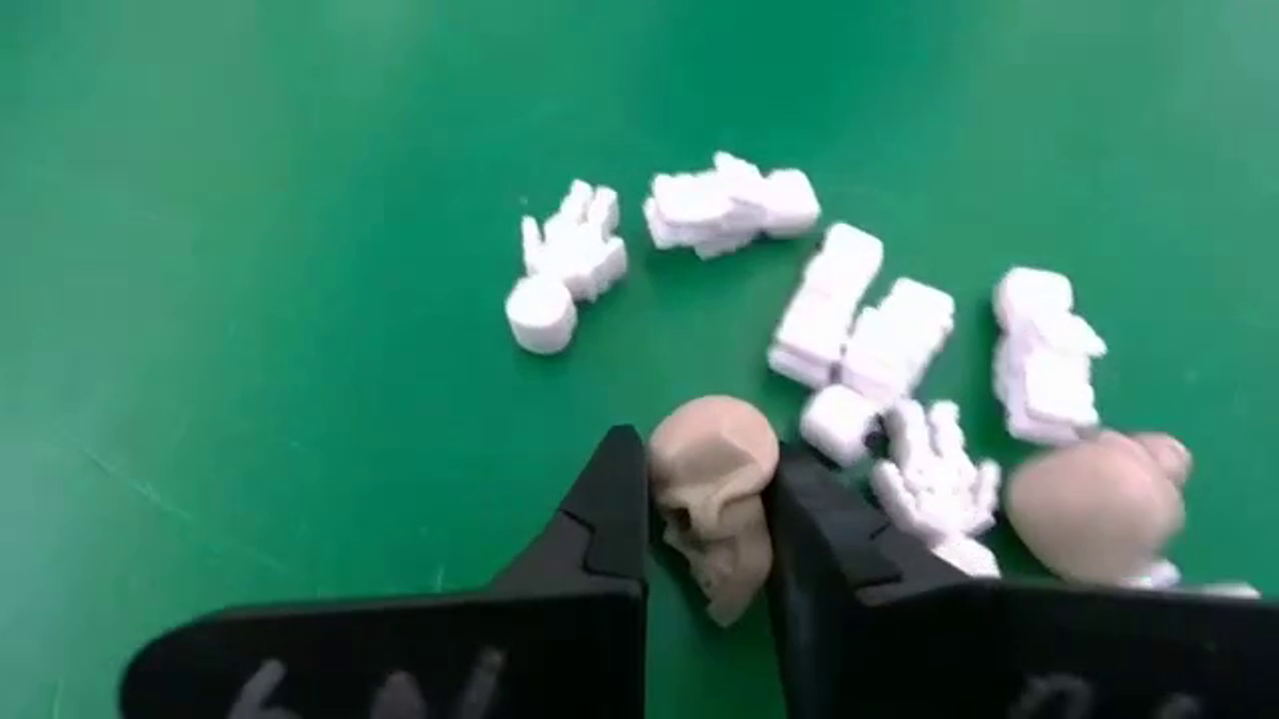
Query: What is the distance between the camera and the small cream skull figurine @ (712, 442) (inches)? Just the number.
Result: 3.5
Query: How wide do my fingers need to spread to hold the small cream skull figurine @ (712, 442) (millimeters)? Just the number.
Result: 14
